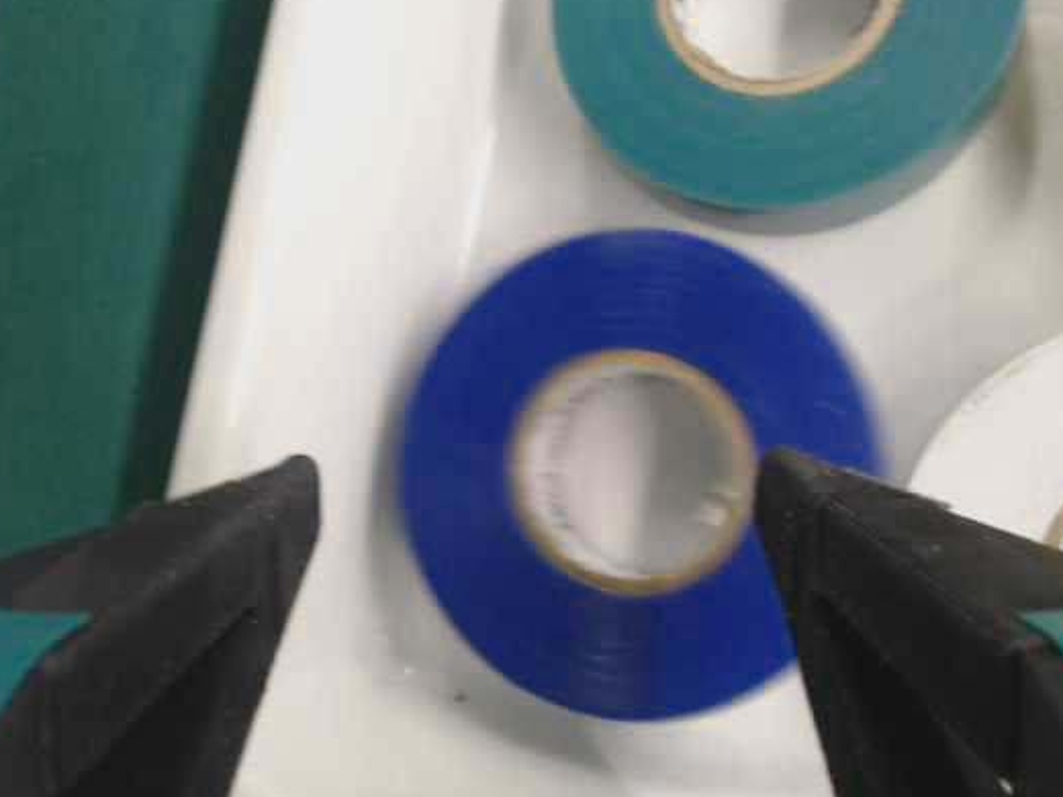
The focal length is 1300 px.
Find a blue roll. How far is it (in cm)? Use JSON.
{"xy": [628, 646], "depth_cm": 19.8}
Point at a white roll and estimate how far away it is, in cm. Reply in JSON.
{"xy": [1059, 432], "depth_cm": 17.9}
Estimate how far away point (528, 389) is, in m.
0.205
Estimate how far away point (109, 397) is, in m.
0.235
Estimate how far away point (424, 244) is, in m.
0.219
